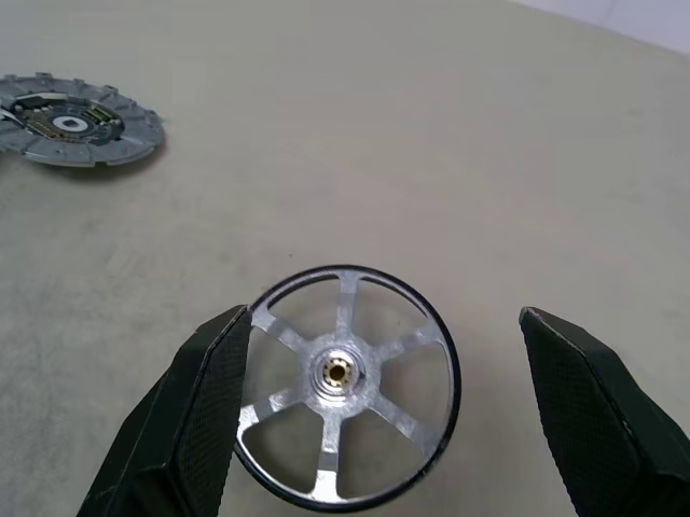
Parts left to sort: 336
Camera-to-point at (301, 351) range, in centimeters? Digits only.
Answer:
13.6
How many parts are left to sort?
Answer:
There are 336 parts left to sort.
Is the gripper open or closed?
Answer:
The gripper is open.
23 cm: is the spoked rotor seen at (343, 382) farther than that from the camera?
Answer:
no
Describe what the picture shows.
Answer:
Two dark gripper fingers reach over a plain greyish surface where a silver six-spoked wheel with a black rim lies, with a grey disc-shaped part holding exposed electronics at the upper left.
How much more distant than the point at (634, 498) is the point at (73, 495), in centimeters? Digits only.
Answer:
4.8
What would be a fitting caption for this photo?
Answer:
A spoked metal wheel between the dark fingers of a gripper.
